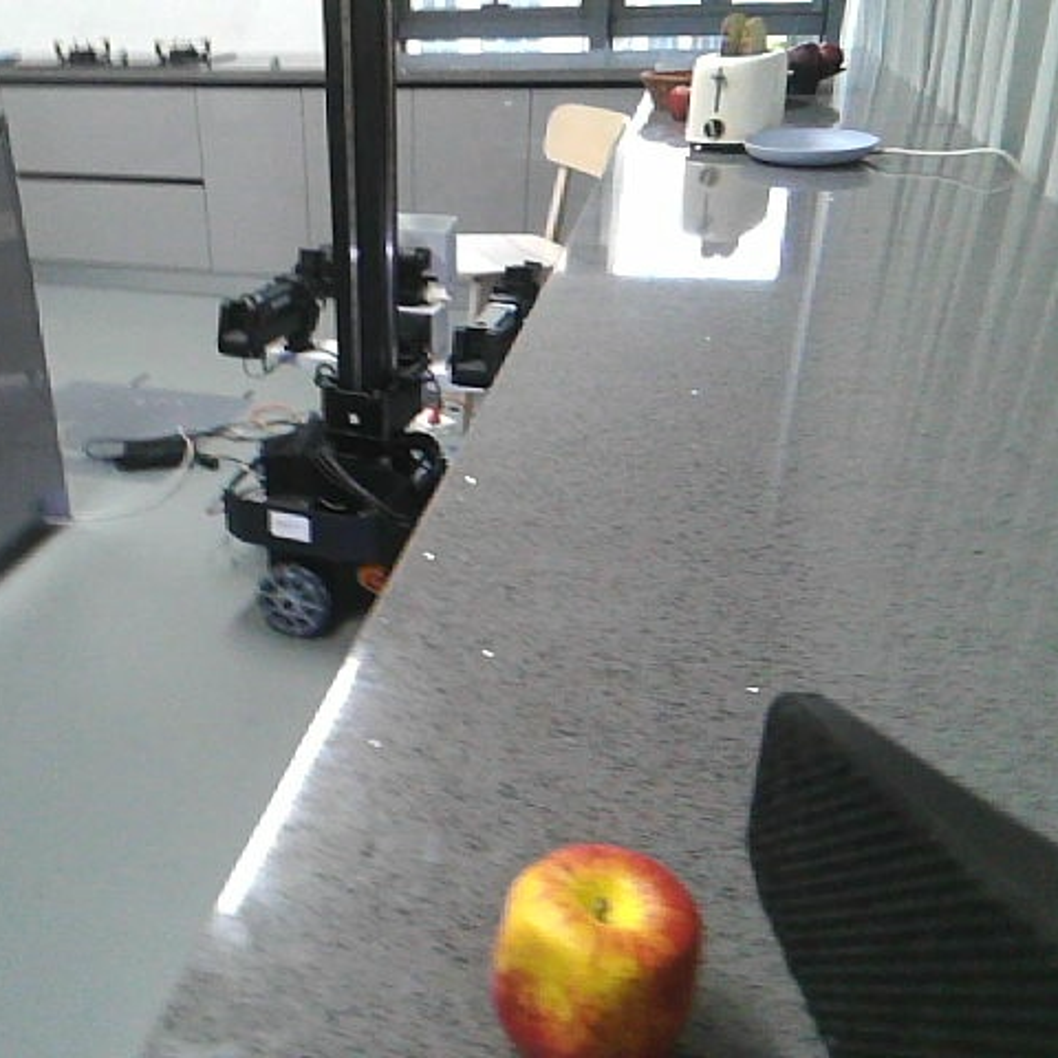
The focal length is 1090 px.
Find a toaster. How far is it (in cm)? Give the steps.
Pixel: (739, 89)
Edge pixels: (691, 100), (783, 100)
Size in pixels = 783 - 691 = 92 px
Physical size ≈ 17.7 cm
Distance from the camera = focal length × physical size / size in pixels = 1090 × 17.7 / 92 = 209.7 cm
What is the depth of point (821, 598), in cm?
66.0
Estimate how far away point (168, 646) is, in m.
2.151
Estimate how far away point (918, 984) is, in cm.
8.7
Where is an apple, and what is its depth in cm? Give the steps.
Pixel: (598, 946)
Edge pixels: (494, 951), (699, 951)
Size in pixels = 699 - 494 = 205 px
Physical size ≈ 6.8 cm
Distance from the camera = focal length × physical size / size in pixels = 1090 × 6.8 / 205 = 36.2 cm
